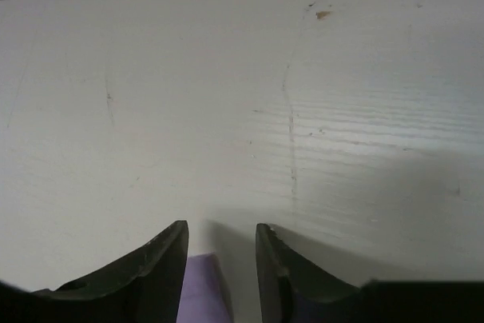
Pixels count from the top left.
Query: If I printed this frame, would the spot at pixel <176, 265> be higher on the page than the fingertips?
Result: No.
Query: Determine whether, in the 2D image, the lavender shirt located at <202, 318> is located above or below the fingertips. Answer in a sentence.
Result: The lavender shirt located at <202, 318> appears below the fingertips in the 2D image.
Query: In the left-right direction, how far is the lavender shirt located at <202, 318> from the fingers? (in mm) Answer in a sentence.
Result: With respect to the gripper tips, the lateral displacement of the lavender shirt located at <202, 318> is 10 mm to the left.
